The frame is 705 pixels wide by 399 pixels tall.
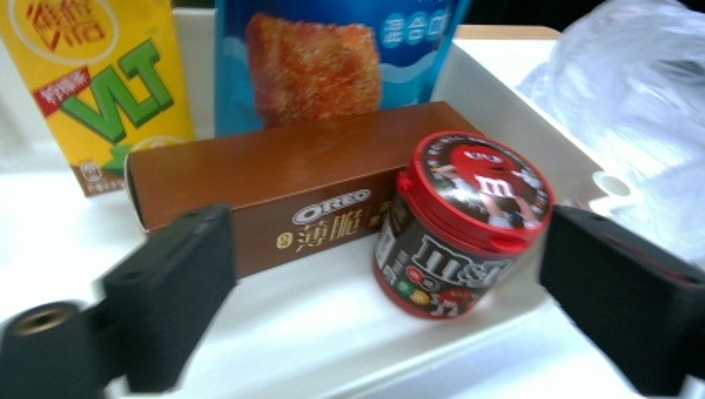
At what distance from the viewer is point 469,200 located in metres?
0.145

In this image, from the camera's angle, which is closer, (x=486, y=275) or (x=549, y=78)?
(x=486, y=275)

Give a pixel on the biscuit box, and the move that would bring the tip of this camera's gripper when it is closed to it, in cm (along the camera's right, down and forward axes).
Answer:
(275,188), offset (-4.4, -1.2, 4.5)

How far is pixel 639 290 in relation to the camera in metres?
0.066

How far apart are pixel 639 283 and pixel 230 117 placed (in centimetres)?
19.1

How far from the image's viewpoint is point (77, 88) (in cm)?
16.4

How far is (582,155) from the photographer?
0.578ft

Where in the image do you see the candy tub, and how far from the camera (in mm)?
(461, 225), 142 mm

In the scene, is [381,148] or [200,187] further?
[381,148]

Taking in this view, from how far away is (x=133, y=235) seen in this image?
192 mm

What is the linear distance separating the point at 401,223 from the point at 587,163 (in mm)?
97

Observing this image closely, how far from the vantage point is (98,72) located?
16.4 cm

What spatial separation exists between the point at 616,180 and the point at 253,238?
0.550 ft

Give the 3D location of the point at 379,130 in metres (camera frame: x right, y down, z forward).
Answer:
(0.015, -0.038, 0.199)

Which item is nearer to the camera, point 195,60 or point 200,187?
point 200,187

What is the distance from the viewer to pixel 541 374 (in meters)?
0.177

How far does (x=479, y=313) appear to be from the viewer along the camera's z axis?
0.632ft

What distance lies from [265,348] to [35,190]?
0.158 meters

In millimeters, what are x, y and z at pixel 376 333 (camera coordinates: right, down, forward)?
(12, 66, 179)
